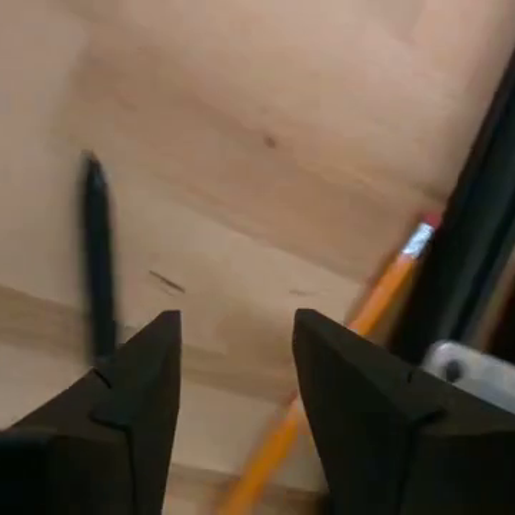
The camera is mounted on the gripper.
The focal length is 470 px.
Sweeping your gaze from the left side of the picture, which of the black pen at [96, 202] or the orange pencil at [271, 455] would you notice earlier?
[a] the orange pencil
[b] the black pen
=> b
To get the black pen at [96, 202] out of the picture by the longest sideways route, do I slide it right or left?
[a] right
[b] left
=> a
